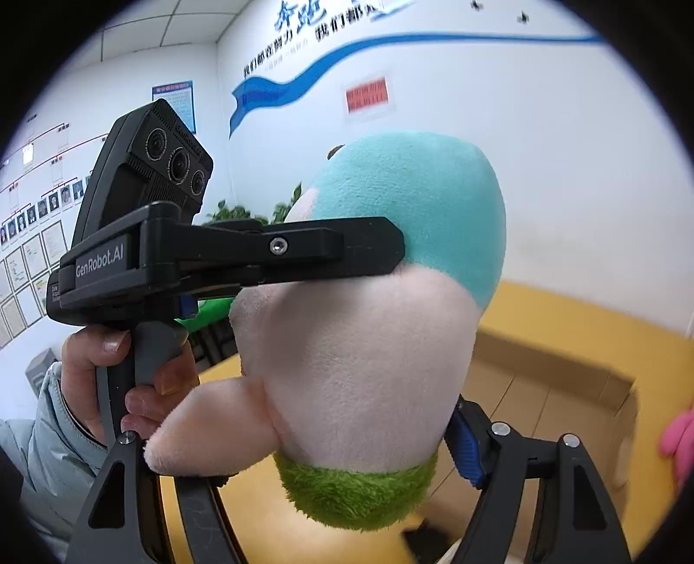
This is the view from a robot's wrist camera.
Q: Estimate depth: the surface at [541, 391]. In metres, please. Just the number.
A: 0.370
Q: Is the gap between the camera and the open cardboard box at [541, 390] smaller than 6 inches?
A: No.
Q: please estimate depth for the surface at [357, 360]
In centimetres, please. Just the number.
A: 7.5
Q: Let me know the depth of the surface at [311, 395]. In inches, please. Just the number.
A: 3.0
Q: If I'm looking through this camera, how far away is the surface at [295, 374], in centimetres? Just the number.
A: 7.9
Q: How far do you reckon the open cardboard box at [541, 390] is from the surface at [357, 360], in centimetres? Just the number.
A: 48.5
